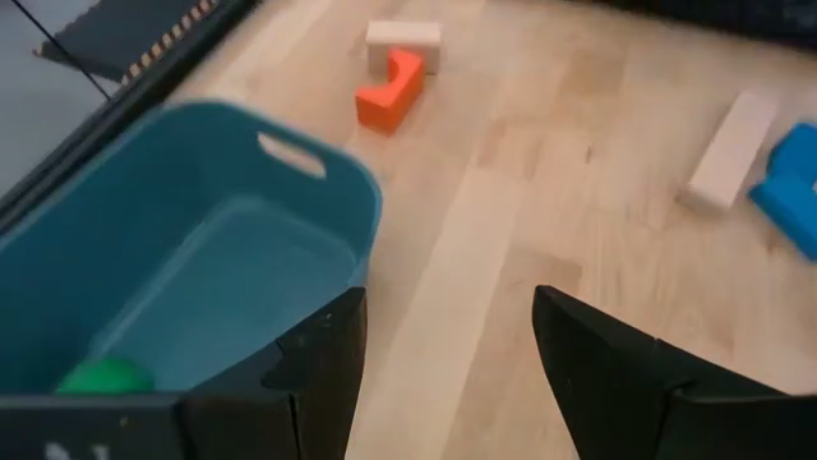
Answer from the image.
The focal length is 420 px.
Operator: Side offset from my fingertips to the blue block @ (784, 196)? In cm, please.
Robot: Right: 23.6 cm
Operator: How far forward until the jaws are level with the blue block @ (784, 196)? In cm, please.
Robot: ~16.8 cm
